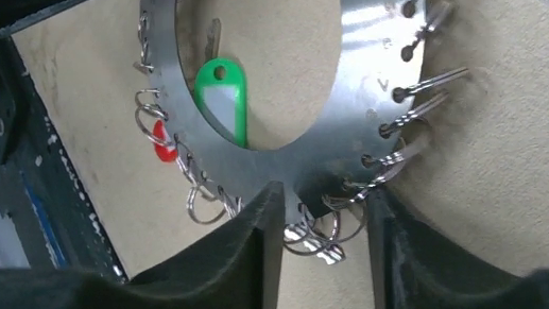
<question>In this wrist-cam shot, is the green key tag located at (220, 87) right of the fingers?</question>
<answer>no</answer>
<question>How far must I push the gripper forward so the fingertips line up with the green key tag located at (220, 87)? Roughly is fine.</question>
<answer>about 6 cm</answer>
